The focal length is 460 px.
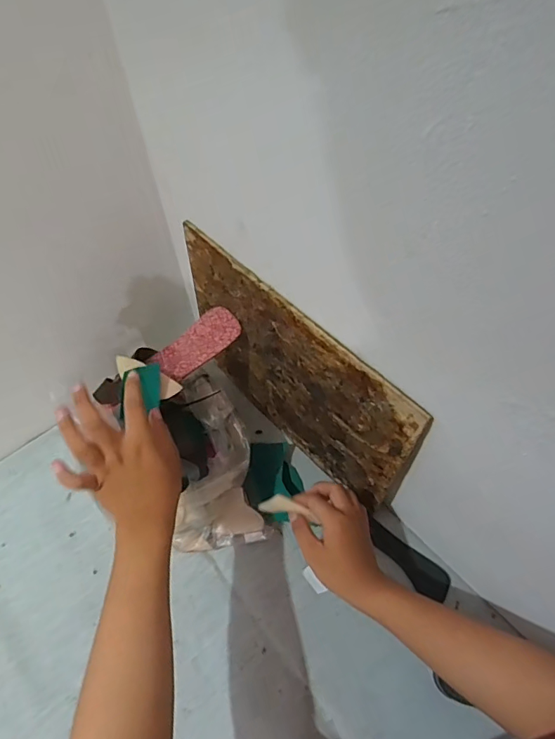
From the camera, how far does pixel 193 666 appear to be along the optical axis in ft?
1.71

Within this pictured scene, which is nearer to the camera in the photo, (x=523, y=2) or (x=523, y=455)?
(x=523, y=2)

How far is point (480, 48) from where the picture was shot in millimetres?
208

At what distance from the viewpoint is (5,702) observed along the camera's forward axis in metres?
0.51

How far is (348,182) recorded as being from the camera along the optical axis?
0.32 metres

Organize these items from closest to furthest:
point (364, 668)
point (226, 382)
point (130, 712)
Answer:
1. point (130, 712)
2. point (364, 668)
3. point (226, 382)

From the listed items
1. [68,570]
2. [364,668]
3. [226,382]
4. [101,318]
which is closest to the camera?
[364,668]

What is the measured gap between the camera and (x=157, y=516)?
40.7cm

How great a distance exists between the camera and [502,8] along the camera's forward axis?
0.19m

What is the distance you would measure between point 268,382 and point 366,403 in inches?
7.76

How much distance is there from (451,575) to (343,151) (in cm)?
50.8

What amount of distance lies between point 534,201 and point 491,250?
4.0 cm

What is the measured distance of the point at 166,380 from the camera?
0.53 m

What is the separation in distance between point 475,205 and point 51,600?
2.070 ft

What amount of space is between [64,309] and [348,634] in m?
0.56

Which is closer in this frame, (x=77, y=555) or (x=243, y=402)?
(x=77, y=555)

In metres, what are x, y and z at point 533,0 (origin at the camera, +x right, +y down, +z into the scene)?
(0.101, -0.145, 0.184)

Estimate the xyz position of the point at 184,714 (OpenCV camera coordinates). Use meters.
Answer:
(-0.103, 0.383, 0.496)

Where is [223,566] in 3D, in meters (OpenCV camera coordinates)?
(-0.069, 0.254, 0.581)

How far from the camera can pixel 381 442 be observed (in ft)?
1.58

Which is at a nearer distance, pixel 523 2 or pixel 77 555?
pixel 523 2

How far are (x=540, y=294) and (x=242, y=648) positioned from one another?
1.630 feet

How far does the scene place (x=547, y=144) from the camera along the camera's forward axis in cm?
20.8
